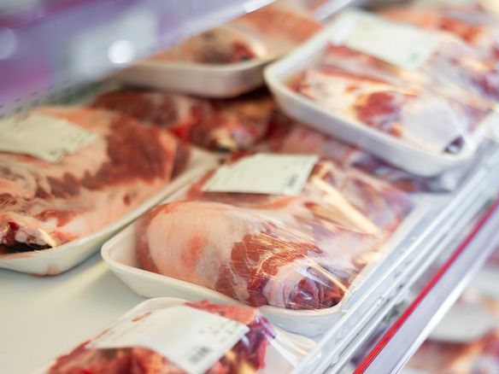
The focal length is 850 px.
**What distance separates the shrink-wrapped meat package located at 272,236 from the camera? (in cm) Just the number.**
66.5

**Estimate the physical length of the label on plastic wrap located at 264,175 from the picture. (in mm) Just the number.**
96

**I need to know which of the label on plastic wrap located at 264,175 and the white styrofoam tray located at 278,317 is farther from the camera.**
label on plastic wrap

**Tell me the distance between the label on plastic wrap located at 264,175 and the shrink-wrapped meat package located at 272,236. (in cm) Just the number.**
9.7

